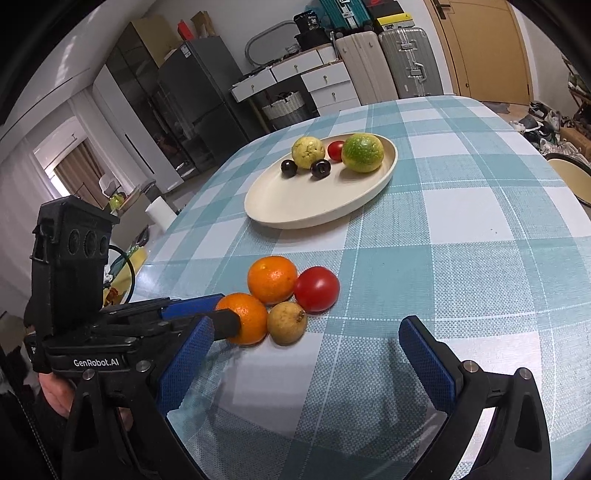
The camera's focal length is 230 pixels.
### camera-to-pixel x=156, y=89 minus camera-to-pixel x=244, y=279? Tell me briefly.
1378 mm, approximately.

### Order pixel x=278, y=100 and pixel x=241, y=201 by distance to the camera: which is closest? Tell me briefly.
Pixel x=241, y=201, I think.

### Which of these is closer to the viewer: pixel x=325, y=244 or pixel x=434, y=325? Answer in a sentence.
Pixel x=434, y=325 is closer.

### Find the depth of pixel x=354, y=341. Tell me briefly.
Approximately 137 mm.

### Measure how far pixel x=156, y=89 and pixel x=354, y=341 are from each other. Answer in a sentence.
It comes to 2968 mm.

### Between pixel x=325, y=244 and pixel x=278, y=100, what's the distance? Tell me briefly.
Around 1944 mm.

